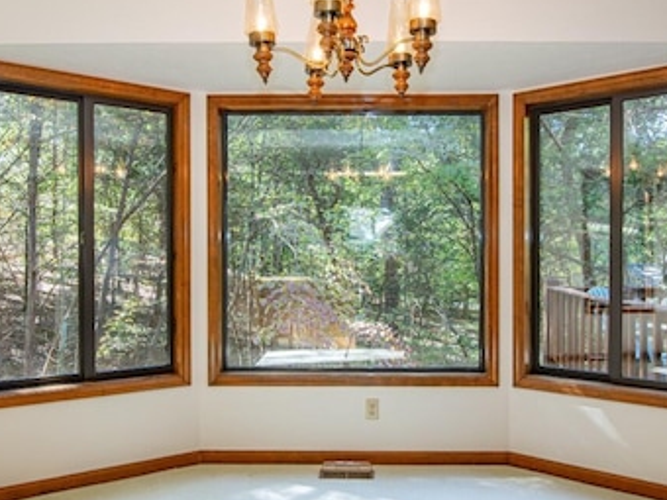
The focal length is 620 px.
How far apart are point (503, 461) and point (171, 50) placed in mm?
2897

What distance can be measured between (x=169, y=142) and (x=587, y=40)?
7.67 feet

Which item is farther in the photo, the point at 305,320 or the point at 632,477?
the point at 305,320

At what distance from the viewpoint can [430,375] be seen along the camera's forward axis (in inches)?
145

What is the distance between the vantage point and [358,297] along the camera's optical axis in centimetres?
382

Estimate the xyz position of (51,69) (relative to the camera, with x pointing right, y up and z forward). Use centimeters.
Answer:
(-146, 94, 323)

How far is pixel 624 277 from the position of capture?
3.35 metres

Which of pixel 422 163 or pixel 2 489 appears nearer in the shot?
pixel 2 489

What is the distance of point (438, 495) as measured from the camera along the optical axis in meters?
3.16

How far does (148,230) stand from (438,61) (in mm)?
1896

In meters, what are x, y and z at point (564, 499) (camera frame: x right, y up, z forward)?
(1.17, -1.26, 3.13)

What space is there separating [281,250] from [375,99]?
3.51 ft

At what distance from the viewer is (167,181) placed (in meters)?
3.67

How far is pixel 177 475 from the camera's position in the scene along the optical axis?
11.4 ft

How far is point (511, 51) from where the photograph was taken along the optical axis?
2.94 meters

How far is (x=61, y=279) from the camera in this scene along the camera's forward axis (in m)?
3.43

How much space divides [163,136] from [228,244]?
743 millimetres

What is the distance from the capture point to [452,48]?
2.89 meters

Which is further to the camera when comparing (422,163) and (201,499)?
(422,163)

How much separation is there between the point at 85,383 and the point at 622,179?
314 cm

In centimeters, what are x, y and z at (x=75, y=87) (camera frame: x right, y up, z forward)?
(-137, 87, 331)
